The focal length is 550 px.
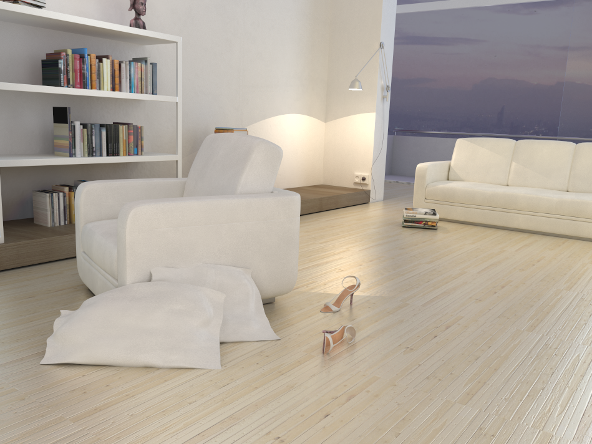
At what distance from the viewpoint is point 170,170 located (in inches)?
200

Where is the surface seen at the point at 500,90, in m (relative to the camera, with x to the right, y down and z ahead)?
(4.81, -3.10, 12.99)

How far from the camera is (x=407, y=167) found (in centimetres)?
1040

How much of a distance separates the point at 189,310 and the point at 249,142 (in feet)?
3.10

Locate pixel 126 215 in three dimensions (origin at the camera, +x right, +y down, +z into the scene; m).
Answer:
(-0.69, -0.03, 2.27)

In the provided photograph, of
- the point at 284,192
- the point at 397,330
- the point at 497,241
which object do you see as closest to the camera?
the point at 397,330

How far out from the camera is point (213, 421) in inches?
67.7

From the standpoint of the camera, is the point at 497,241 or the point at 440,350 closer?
the point at 440,350

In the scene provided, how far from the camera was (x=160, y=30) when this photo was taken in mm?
4784

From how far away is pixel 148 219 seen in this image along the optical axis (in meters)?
2.30

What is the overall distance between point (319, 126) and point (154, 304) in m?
5.04

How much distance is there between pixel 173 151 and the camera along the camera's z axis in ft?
16.7

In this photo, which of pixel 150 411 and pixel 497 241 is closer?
pixel 150 411

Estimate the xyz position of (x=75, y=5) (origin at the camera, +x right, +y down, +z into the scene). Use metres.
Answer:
(-1.63, -1.61, 4.14)

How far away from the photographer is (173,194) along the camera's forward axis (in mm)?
3169

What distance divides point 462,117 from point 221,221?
38.2ft

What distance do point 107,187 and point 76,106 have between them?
63.4 inches

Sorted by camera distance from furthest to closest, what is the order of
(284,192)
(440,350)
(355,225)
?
(355,225)
(284,192)
(440,350)

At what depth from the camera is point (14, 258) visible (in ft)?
10.8

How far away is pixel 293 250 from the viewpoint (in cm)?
276

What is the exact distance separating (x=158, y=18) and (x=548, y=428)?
14.2 feet

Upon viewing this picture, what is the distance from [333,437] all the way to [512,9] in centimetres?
1325

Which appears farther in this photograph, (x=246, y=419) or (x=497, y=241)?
(x=497, y=241)
